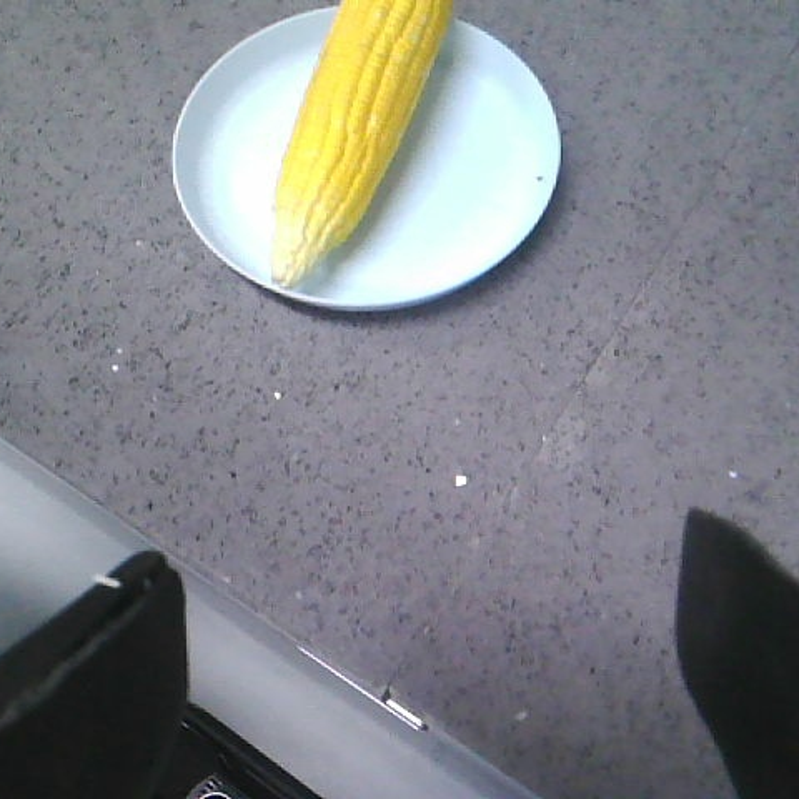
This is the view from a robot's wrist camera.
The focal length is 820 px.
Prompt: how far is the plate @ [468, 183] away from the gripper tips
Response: Around 31.4 cm.

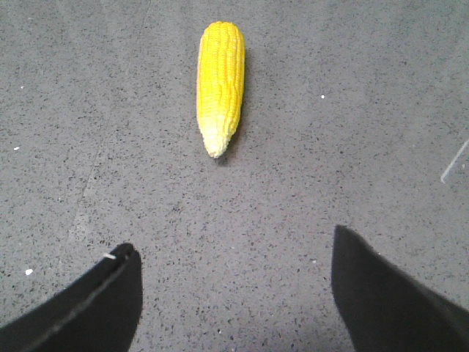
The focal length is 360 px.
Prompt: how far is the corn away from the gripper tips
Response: Around 27.8 cm.

